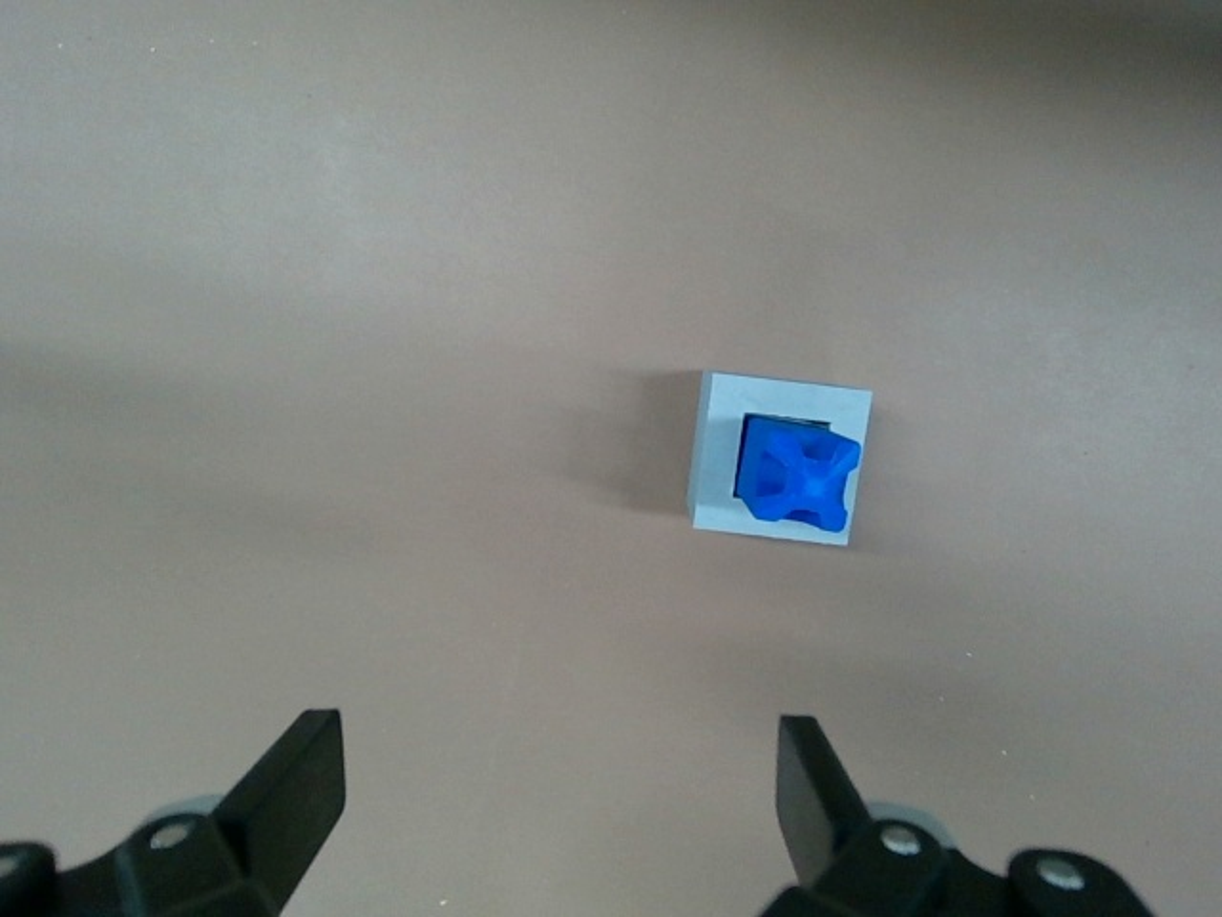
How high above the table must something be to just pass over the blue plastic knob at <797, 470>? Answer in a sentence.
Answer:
Its top is 154 millimeters up.
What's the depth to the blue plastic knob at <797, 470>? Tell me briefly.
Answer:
Depth: 342 millimeters.
